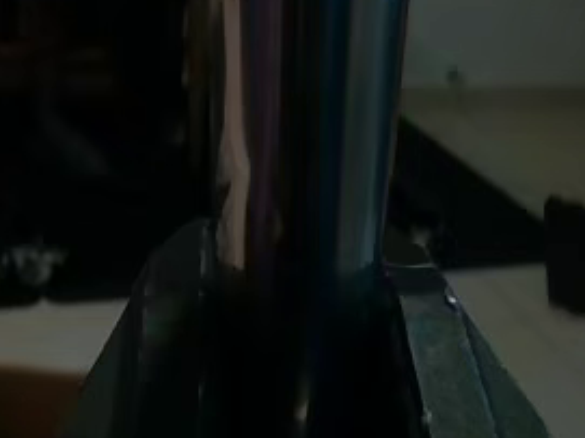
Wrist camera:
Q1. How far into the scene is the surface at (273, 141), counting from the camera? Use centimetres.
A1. approx. 7.5 centimetres

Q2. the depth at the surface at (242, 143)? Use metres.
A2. approx. 0.077 metres

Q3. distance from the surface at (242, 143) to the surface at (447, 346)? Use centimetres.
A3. approx. 2.5 centimetres

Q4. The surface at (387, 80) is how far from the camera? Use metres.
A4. approx. 0.072 metres

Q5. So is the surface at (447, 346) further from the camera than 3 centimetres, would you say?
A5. yes

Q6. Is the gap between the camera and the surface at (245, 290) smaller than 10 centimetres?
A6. yes

